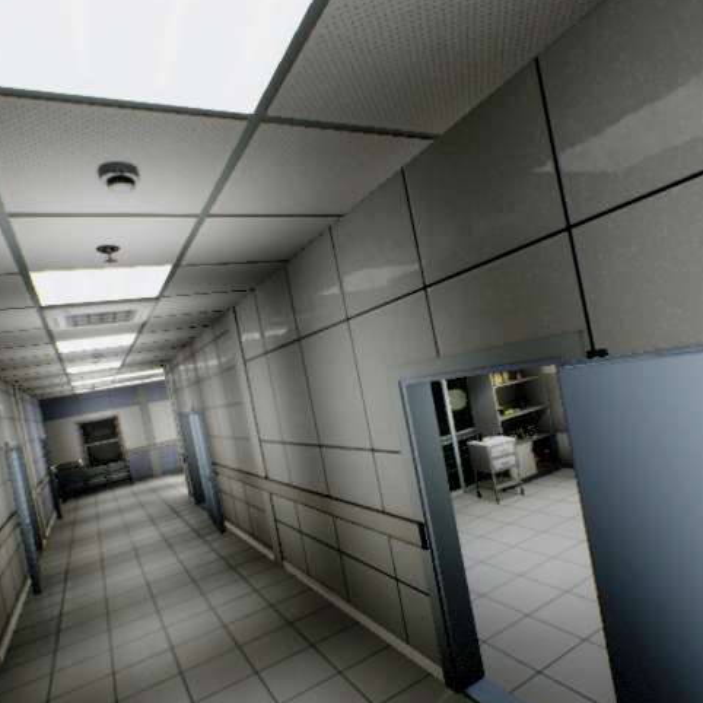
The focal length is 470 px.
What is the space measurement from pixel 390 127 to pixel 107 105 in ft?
3.95

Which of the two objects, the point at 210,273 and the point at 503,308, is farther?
the point at 210,273

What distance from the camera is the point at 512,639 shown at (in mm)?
3392

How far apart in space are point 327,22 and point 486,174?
103 centimetres

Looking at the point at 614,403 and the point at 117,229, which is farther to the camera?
the point at 117,229

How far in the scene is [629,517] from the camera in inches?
68.3

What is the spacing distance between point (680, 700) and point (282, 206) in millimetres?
3007

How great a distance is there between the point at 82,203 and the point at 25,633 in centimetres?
529

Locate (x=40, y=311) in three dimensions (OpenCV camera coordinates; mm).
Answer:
(-2858, -352, 4247)

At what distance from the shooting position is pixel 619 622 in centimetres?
182

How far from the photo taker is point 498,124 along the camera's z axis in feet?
7.20

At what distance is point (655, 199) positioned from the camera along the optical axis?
1679 millimetres

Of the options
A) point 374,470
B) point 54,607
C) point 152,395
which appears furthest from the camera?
point 152,395

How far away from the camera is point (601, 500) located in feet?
6.01

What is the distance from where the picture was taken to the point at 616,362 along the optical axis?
172cm

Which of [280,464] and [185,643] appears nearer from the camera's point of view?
[185,643]

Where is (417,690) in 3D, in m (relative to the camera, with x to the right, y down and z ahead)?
(0.45, 2.31, 3.01)

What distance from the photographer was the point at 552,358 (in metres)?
2.05

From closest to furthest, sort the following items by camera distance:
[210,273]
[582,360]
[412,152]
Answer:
[582,360] → [412,152] → [210,273]

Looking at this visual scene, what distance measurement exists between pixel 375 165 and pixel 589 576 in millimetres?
3940

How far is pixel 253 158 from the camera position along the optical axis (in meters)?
2.29

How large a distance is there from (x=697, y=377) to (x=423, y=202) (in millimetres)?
1639

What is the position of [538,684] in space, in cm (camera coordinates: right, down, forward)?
(121, 216, 288)
